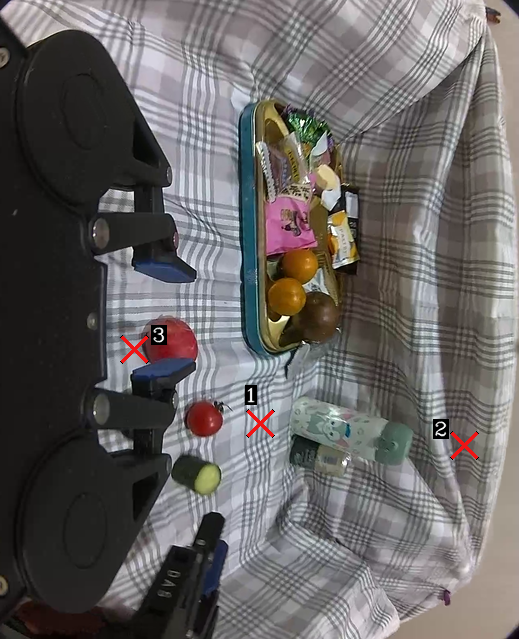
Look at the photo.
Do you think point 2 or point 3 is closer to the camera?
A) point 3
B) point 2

A

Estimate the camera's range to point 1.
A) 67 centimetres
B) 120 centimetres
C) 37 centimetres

C

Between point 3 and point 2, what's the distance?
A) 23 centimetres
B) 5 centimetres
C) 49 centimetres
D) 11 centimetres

C

